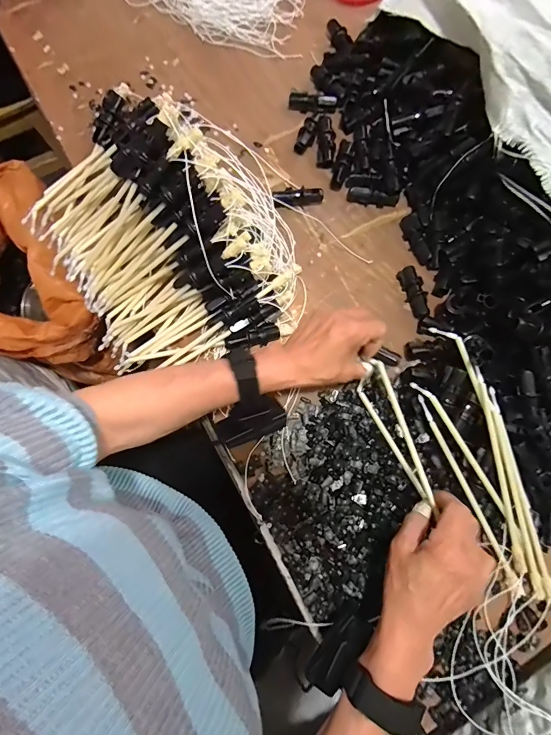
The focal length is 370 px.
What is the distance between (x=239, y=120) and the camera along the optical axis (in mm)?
531

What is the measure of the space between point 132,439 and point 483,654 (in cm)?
40.7

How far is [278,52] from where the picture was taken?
0.548 metres

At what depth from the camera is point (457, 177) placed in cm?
45.4

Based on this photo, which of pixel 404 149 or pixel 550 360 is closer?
pixel 550 360

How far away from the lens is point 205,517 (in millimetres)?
398

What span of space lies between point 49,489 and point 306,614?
11.54 inches

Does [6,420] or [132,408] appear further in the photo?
[132,408]

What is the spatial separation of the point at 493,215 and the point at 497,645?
1.506 ft

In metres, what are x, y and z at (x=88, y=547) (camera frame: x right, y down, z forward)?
(-0.107, 0.103, 0.214)

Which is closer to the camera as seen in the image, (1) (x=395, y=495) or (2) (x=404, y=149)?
(1) (x=395, y=495)

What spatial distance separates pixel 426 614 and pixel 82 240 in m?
0.526

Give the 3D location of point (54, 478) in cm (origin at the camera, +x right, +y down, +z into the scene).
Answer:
(-13.8, 6.9, 23.3)

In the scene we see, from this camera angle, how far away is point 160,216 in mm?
401

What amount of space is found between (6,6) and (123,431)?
70.4 cm

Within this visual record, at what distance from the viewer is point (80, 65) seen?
544mm

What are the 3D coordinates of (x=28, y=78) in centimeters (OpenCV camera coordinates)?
(-36.7, -43.0, 55.4)

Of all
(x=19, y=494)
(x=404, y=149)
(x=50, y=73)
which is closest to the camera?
(x=19, y=494)

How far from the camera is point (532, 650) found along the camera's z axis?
37.9 cm

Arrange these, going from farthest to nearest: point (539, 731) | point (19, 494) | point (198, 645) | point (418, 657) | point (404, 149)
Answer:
point (404, 149), point (539, 731), point (418, 657), point (198, 645), point (19, 494)

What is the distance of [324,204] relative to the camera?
0.504 metres

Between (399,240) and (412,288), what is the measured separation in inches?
3.02

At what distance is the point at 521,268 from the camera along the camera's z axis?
0.428 metres
